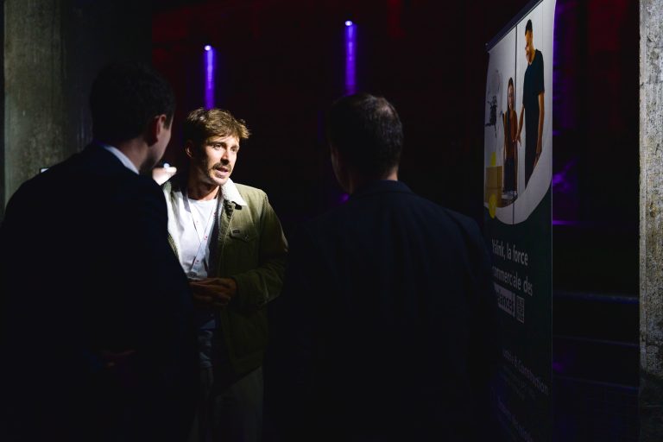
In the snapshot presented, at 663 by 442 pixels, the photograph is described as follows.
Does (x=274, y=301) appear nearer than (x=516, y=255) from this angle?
No

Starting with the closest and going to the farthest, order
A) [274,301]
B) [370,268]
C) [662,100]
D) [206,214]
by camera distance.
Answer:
[370,268] → [662,100] → [206,214] → [274,301]

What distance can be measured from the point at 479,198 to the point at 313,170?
2233 mm

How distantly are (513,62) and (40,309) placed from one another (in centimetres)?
224

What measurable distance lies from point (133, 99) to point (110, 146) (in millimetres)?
131

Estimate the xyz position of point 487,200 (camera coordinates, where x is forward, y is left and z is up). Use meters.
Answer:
(3.16, -0.85, 0.11)

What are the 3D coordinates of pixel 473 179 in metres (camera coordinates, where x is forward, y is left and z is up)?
(6.15, -1.51, 0.44)

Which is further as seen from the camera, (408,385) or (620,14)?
(620,14)

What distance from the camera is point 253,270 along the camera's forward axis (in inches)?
102

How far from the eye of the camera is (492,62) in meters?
3.10

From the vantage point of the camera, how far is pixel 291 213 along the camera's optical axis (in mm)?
7551

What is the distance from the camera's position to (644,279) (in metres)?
2.29

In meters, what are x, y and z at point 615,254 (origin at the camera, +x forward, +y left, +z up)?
(5.79, -2.84, -0.33)

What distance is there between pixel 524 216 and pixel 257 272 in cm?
120

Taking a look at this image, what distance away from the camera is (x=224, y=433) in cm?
251

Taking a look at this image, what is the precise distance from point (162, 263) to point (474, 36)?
18.2 feet

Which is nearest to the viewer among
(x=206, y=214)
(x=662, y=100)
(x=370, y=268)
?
(x=370, y=268)

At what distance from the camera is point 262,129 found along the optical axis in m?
7.76

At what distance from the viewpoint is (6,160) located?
16.2 ft

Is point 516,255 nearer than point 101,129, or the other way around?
point 101,129

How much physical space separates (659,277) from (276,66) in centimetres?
615

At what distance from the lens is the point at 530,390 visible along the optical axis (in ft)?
8.16

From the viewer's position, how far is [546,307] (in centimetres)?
227
